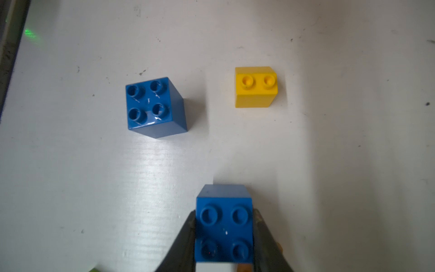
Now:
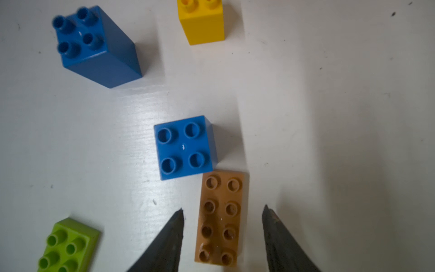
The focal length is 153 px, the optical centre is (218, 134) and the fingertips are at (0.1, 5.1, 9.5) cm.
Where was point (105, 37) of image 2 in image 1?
[171, 107]
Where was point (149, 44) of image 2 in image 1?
[197, 101]
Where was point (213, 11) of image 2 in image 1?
[268, 91]
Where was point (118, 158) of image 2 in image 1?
[155, 210]
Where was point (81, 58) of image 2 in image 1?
[146, 123]
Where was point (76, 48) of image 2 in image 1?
[143, 114]
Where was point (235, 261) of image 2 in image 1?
out of view
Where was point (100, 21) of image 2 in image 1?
[168, 92]
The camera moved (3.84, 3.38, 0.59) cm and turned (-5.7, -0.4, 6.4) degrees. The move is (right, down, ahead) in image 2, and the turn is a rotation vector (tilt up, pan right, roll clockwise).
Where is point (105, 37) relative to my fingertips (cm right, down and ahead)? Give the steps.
Same point in image 1: (171, 107)
Lens distortion: small
Without the rotation = (171, 107) rotated by (5.7, 0.4, -6.4) degrees = (168, 97)
Shift in x = 168 − 105 = 63 px
Pixels from centre = 168 − 218 = -50 px
Depth = (focal length × move right − pixels from centre × move ahead) / shift = (153 × 3.84 − (-50) × 0.59) / 63 = (587.52 − (-29.5)) / 63 = 617.02 / 63 = 9.8 cm
Right of the camera ≈ -7.3 cm
Down from the camera ≈ -5.8 cm
Offset = (right, down, depth) − fingertips = (-7.3, -5.8, 9.8) − (0.1, 5.1, 9.5) = (-7.4, -10.9, 0.3) cm
Between the fingers? no
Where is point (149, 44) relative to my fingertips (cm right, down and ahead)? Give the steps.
Same point in image 1: (197, 101)
Lens distortion: small
Without the rotation = (197, 101) rotated by (5.7, 0.4, -6.4) degrees = (193, 87)
Shift in x = 193 − 149 = 44 px
Pixels from centre = 193 − 218 = -25 px
Depth = (focal length × move right − pixels from centre × move ahead) / shift = (153 × 3.84 − (-25) × 0.59) / 44 = (587.52 − (-14.75)) / 44 = 602.27 / 44 = 13.7 cm
Right of the camera ≈ -6.2 cm
Down from the camera ≈ -7.5 cm
Offset = (right, down, depth) − fingertips = (-6.2, -7.5, 13.7) − (0.1, 5.1, 9.5) = (-6.3, -12.6, 4.2) cm
Between the fingers? no
